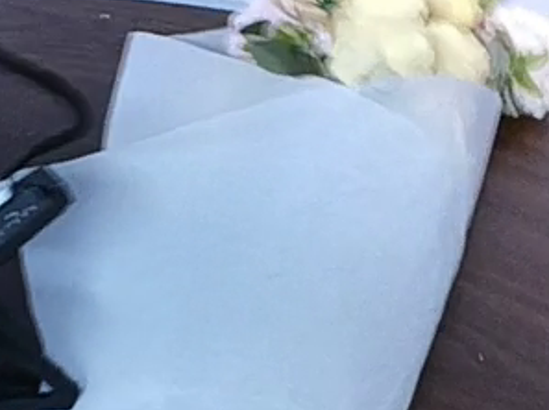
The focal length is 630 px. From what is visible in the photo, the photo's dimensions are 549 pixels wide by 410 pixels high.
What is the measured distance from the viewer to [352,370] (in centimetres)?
30.1

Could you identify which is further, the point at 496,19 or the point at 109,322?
the point at 496,19

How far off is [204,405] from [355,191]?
0.446 ft

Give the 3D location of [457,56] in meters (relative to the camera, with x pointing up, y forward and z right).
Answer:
(0.091, 0.365, 0.112)

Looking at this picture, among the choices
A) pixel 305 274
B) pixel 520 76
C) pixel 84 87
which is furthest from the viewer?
pixel 84 87

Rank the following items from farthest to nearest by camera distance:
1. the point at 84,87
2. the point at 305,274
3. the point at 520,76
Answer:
the point at 84,87 → the point at 520,76 → the point at 305,274

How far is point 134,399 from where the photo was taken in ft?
1.050

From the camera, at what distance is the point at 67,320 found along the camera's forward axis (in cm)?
34.3

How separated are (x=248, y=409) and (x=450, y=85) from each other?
0.208 meters

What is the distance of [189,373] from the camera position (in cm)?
31.9

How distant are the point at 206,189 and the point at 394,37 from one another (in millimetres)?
137

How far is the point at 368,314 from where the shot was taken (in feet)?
1.015

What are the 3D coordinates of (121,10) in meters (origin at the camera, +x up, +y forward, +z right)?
(0.193, 0.582, -0.143)

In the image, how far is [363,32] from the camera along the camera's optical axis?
34.9 centimetres

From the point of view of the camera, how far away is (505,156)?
40.8 cm

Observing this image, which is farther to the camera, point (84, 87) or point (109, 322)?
point (84, 87)

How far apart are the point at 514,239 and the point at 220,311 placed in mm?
185

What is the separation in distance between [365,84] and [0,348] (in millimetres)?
240

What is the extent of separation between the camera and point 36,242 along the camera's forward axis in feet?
1.157

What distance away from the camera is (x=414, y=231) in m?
0.319

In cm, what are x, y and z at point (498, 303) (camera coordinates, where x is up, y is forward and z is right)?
(-5.3, 34.3, 13.0)

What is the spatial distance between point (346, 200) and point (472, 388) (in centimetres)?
12.0

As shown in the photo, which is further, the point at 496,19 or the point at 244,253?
the point at 496,19
